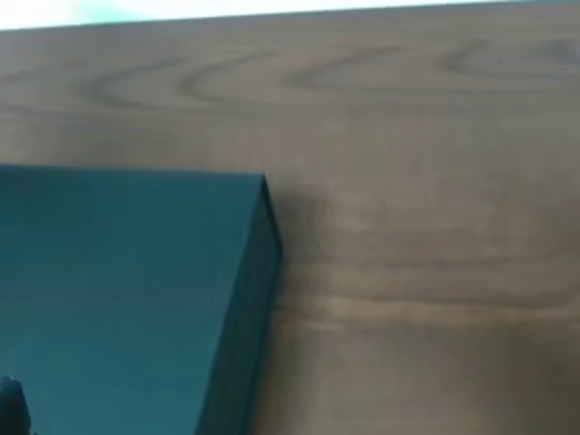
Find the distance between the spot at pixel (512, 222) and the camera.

42.6 centimeters.

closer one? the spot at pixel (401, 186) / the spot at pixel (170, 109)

The spot at pixel (401, 186).

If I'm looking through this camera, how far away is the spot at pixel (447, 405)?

35.7 centimeters.

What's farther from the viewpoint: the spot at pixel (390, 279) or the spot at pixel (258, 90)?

The spot at pixel (258, 90).

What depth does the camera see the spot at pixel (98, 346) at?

31.3 centimeters.

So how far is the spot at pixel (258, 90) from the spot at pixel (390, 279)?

22.7 centimeters.

